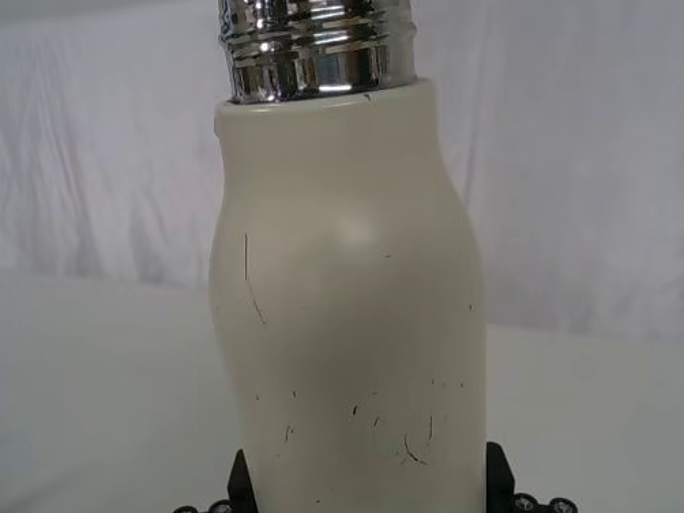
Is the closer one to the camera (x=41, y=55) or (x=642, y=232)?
(x=642, y=232)

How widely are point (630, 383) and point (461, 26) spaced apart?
0.327 m

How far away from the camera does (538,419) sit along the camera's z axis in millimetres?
364

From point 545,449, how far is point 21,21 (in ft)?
2.595

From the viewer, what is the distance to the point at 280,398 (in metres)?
0.125

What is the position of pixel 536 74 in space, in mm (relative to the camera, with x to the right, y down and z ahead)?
(166, -156, 465)

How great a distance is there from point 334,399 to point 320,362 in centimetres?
1.0

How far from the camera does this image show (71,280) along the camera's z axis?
2.385 feet

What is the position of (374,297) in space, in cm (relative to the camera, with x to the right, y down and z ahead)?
(0.7, 0.9, 11.4)

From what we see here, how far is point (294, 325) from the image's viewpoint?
4.56 inches

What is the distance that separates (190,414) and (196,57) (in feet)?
1.269

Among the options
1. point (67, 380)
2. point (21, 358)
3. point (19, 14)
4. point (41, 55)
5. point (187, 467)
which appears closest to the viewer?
point (187, 467)

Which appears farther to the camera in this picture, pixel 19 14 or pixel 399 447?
pixel 19 14

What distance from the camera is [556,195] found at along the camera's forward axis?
489mm

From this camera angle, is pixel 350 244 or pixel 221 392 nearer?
pixel 350 244

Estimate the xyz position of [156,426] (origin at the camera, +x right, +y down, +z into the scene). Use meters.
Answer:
(-0.138, 0.126, 0.391)

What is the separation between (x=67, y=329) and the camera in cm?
57.0

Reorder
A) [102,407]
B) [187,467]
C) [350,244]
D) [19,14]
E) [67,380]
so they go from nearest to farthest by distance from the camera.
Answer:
[350,244] < [187,467] < [102,407] < [67,380] < [19,14]

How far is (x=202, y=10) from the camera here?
1.891 ft

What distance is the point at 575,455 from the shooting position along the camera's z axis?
326 millimetres

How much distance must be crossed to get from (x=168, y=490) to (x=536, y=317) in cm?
37.8

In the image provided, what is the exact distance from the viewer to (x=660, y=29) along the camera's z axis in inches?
16.66

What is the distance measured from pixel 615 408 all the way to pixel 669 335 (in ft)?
0.560
